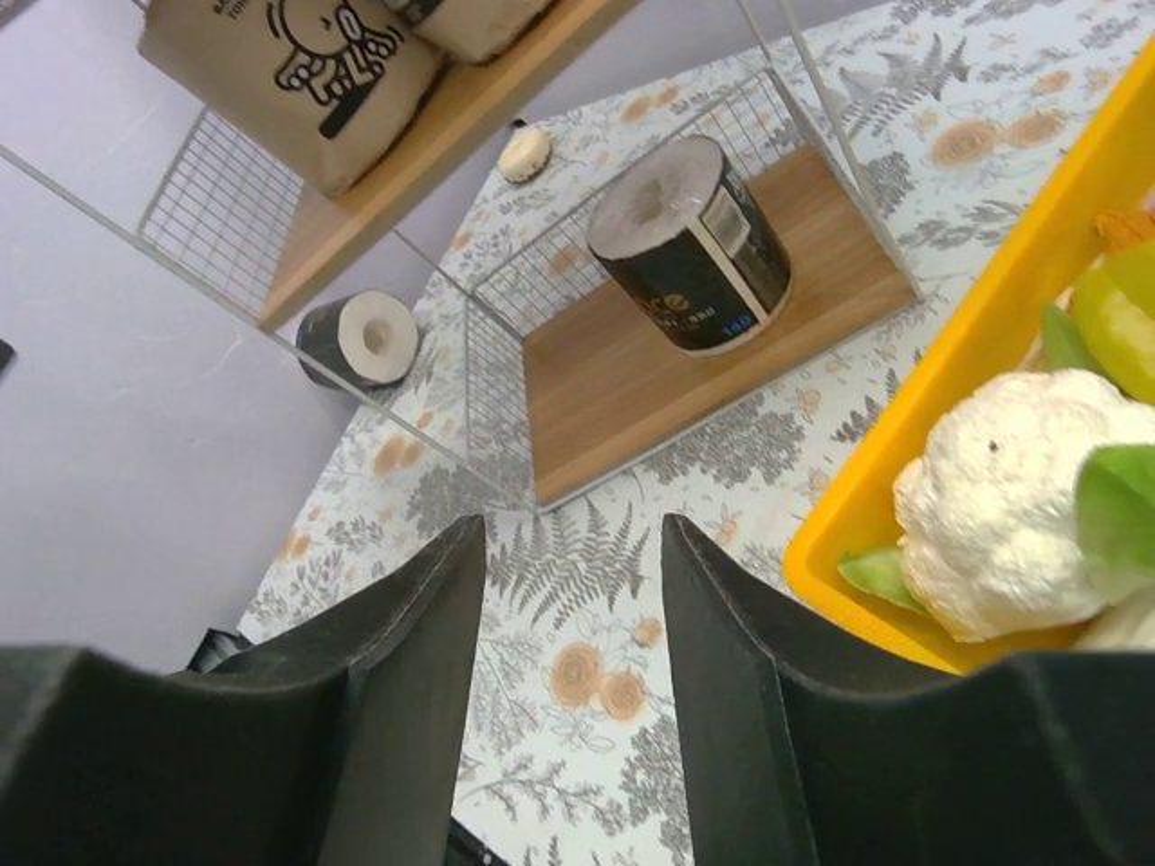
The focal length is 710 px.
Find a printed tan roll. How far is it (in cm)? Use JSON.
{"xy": [322, 80], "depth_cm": 33.6}
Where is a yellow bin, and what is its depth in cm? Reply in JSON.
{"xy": [1108, 170], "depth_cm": 33.7}
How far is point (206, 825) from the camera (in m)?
0.045
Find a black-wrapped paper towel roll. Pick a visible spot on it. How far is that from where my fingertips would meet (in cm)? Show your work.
Where the fingertips would meet: at (571, 532), depth ≈ 14.9 cm
Black-wrapped paper towel roll: at (679, 233), depth ≈ 40.7 cm
Forward = object depth − fingertip depth = 40.7 − 14.9 = 25.8 cm
Right of the fingertips ≈ 5.9 cm
Down from the fingertips ≈ -13.8 cm
Straight-line distance = √(forward² + right² + down²) = √(25.8² + 5.9² + (-13.8)²) = 29.8 cm
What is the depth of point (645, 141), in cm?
71.3
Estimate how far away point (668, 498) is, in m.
0.470
